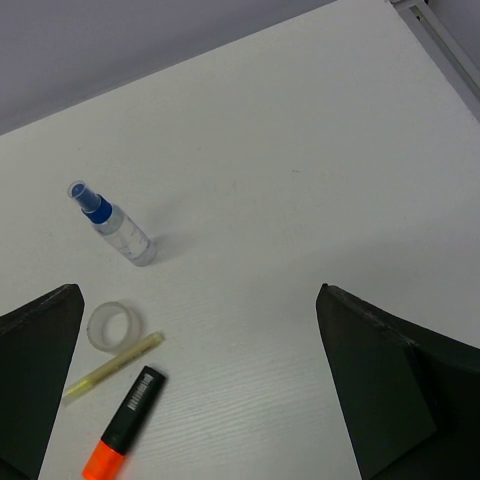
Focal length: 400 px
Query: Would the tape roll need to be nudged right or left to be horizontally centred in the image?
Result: right
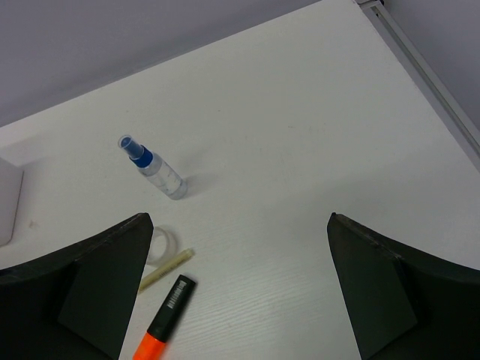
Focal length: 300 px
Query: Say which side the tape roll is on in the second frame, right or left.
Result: left
